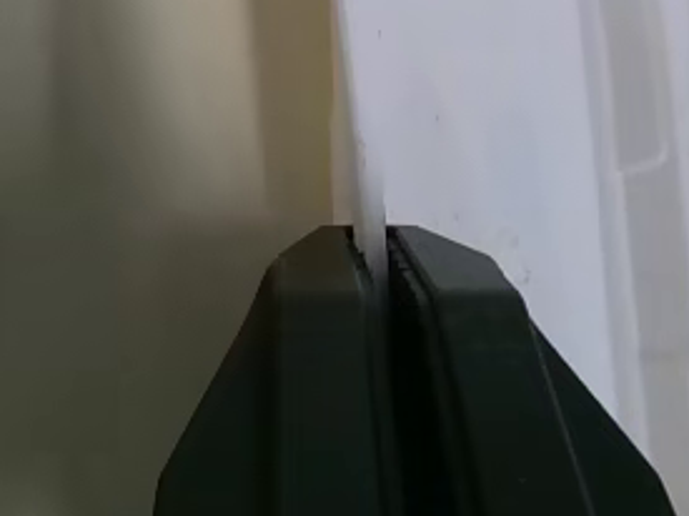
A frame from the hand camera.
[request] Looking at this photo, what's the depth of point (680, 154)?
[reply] 157 mm
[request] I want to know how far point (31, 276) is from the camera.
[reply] 88 mm
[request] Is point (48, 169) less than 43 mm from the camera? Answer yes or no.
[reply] no
